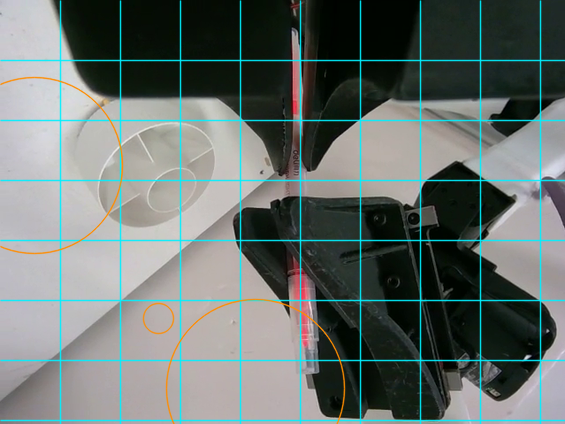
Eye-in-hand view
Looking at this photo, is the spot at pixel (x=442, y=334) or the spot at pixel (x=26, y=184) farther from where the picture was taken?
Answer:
spot at pixel (x=26, y=184)
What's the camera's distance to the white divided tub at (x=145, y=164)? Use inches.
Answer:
15.0
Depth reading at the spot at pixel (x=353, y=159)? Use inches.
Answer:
29.2
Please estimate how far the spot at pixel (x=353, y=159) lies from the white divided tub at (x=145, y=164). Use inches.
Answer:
18.6
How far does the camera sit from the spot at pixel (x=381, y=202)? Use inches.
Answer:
6.4
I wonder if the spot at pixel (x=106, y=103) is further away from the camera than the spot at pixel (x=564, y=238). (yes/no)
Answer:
No.
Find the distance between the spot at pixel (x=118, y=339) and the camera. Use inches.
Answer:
25.4
